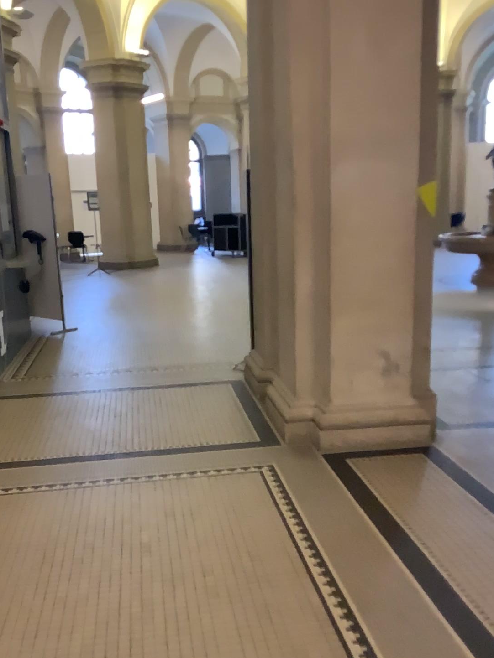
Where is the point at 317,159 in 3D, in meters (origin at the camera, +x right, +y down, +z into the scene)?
(0.41, -0.99, 4.30)

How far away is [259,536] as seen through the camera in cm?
336

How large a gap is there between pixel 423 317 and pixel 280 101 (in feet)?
5.21

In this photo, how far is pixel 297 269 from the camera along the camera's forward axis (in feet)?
15.2

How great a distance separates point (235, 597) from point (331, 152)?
2.56 meters

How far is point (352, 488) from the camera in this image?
12.8 feet

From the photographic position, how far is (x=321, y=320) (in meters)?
4.44

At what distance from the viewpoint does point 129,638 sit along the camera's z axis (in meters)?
2.56

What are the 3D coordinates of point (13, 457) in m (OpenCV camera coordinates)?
(-1.47, 0.80, 4.46)

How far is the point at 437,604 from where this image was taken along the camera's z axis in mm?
2756

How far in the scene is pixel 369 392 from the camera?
4.51m

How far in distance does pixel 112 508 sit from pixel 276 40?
112 inches

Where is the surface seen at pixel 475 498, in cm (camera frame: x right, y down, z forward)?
(116, 86, 369)

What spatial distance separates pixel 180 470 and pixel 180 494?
1.14ft

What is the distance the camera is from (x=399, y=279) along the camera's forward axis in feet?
14.5

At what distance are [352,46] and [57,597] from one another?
325cm

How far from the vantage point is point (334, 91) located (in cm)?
416

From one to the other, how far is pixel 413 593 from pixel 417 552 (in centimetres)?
34
